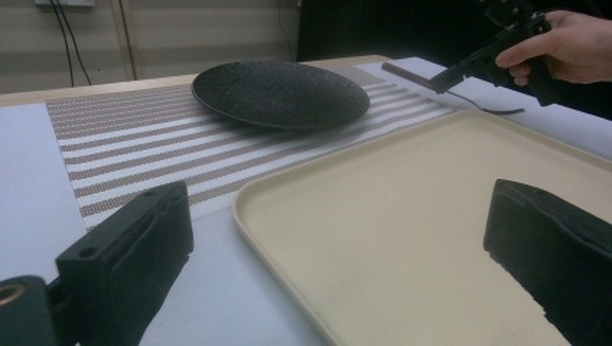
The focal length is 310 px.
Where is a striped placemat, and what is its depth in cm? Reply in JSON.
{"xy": [143, 140], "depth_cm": 29.1}
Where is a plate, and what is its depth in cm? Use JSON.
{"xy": [274, 94], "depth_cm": 39.6}
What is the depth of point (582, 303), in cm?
6.4
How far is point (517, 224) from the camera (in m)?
0.08
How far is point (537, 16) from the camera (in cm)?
36.2
